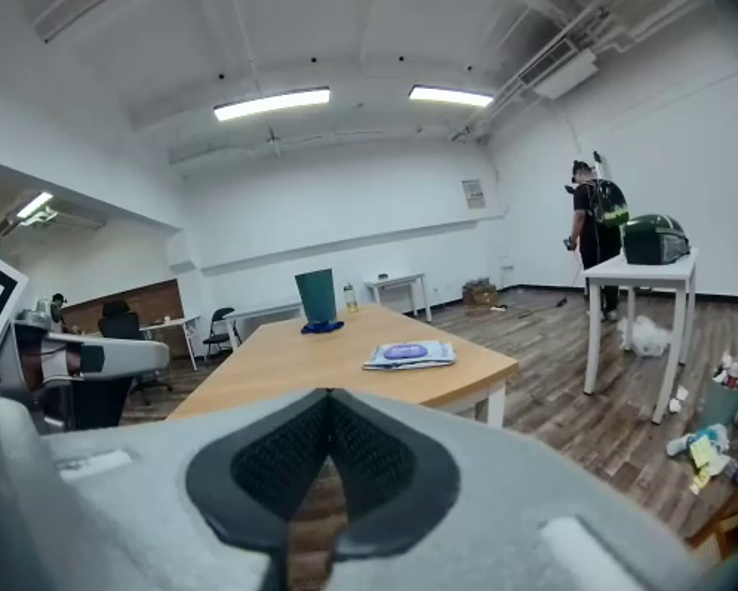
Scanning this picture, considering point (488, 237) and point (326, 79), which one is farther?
point (488, 237)

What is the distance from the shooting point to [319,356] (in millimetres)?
710

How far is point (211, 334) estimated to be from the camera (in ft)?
9.446

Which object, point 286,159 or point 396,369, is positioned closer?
point 396,369

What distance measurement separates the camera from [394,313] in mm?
1137

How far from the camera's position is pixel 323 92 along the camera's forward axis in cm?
166.9

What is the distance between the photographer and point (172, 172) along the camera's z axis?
2255 mm

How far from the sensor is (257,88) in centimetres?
166.6

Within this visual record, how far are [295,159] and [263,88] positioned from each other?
1304 millimetres

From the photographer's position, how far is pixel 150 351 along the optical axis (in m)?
0.131

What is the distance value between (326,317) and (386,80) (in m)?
3.054

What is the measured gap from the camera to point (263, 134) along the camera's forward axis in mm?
2522

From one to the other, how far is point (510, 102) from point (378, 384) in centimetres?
490.7

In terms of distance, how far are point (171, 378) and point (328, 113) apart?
433.2cm

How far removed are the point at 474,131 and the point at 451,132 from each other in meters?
0.492

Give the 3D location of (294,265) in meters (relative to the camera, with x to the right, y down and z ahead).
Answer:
(-1.130, -0.446, 3.237)

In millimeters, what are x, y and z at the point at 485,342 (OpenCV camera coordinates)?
(1212, 498, 2249)

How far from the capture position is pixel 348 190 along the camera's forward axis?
3.284 meters

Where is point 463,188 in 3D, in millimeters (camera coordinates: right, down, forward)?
(1780, -1915, 3784)

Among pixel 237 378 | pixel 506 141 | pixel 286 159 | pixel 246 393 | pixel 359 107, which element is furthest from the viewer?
pixel 506 141

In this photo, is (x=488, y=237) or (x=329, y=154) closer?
(x=329, y=154)

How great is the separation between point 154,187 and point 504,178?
5.740m

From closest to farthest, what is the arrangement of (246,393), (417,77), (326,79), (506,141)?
1. (246,393)
2. (326,79)
3. (417,77)
4. (506,141)
